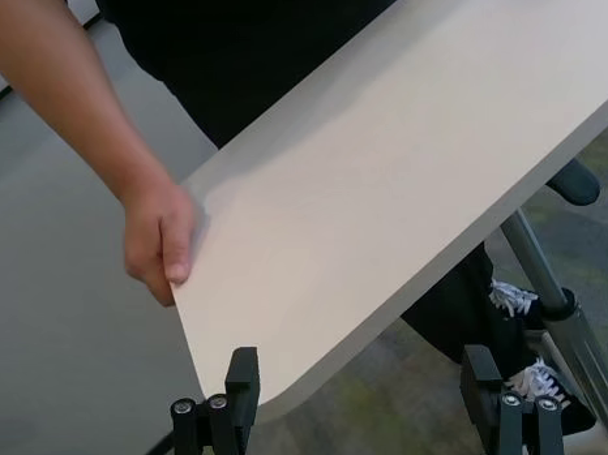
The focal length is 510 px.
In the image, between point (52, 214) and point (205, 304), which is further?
point (52, 214)

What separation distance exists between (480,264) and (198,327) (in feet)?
2.658

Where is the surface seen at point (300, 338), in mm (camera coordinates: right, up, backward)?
(-2, -62, -287)

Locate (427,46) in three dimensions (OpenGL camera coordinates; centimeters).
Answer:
(11.7, 17.1, -47.9)

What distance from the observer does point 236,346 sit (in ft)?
1.048

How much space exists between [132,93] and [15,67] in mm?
759

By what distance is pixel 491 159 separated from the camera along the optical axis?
11.72 inches

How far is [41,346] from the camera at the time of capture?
1353 millimetres

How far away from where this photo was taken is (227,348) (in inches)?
12.72

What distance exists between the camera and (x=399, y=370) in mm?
1262

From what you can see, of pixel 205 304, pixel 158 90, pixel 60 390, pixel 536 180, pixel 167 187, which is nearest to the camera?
pixel 536 180

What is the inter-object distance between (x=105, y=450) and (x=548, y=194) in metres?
1.475

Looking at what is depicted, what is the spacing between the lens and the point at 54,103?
0.501 m

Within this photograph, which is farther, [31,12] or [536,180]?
[31,12]

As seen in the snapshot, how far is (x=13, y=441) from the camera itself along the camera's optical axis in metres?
1.407

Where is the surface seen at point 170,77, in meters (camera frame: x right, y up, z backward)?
(-0.177, 0.199, -0.689)

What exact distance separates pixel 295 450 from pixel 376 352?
32.2 centimetres

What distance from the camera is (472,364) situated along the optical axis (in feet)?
0.535

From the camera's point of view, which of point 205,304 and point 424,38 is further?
point 424,38

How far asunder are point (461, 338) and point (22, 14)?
2.739 feet

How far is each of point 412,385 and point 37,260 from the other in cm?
96.4

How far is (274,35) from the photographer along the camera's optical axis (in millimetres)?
630

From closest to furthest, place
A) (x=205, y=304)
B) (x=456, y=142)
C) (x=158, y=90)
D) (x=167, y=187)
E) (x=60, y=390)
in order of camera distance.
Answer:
(x=456, y=142) < (x=205, y=304) < (x=167, y=187) < (x=158, y=90) < (x=60, y=390)
